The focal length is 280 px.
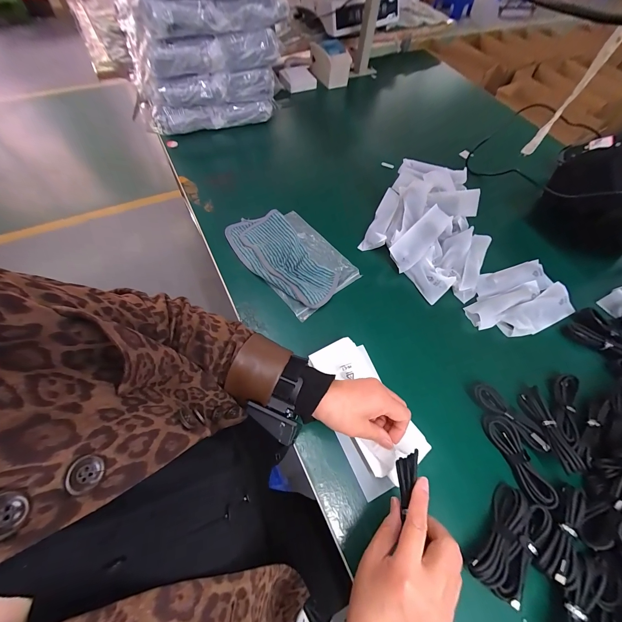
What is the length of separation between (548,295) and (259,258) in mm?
516

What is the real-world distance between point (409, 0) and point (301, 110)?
72.6cm

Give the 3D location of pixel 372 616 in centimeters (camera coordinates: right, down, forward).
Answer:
(5.2, 25.7, 23.5)

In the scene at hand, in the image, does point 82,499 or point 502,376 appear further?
point 502,376

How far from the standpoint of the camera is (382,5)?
822mm

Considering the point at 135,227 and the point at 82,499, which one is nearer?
the point at 82,499

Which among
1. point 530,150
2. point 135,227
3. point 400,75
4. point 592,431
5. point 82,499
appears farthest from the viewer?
point 135,227

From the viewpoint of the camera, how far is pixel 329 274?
500 mm

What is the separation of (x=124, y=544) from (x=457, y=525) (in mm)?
391

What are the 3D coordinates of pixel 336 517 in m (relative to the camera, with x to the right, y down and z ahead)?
(0.031, 0.249, 0.337)

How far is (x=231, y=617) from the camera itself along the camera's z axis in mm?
188

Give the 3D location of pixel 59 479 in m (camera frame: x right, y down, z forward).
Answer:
(-0.130, 0.087, 0.144)

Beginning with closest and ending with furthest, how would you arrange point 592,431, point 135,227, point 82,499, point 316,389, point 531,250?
point 82,499 → point 316,389 → point 592,431 → point 531,250 → point 135,227

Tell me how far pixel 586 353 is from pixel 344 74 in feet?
3.04

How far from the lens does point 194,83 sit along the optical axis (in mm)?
598

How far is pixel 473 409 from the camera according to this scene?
0.43 meters

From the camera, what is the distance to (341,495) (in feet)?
1.15

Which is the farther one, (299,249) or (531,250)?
(531,250)

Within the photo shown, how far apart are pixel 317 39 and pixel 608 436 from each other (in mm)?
1117

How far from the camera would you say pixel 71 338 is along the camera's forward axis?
0.621ft

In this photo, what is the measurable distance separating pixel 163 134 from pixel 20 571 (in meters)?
0.81

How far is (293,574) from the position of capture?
324 millimetres

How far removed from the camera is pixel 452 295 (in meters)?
0.51
